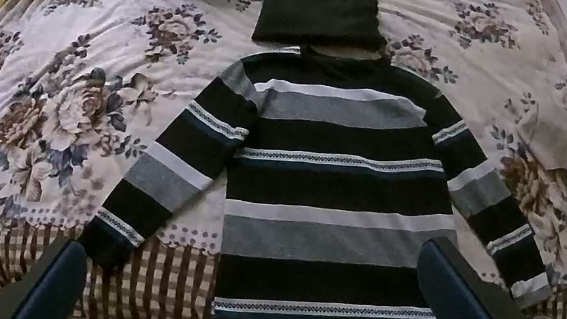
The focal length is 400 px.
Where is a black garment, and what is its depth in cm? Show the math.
Position in the image: (325, 8)
Endpoints: (263, 2), (377, 13)
Size in pixels = √((377 − 263)² + (13 − 2)²) = 115 px
Actual size ≈ 28.7 cm
Distance from the camera = focal length × actual size ÷ size in pixels = 400 × 28.7 ÷ 115 = 99.8 cm
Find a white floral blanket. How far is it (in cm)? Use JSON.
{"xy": [70, 80], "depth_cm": 90.3}
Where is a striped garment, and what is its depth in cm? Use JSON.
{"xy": [351, 160], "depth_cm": 75.2}
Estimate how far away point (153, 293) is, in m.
0.641
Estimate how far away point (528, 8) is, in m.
0.946
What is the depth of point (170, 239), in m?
0.689
